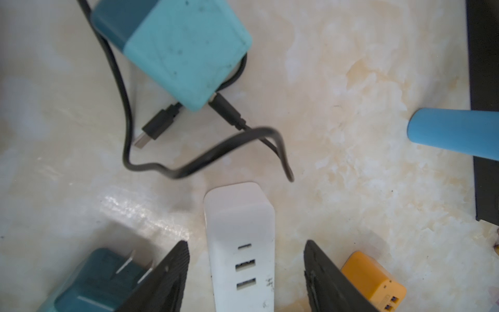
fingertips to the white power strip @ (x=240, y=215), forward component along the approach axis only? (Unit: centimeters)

roughly 1.0 cm

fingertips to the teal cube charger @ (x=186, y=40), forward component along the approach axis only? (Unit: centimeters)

roughly 1.4 cm

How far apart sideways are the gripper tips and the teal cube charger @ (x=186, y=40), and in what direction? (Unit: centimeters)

left by 2.3 cm

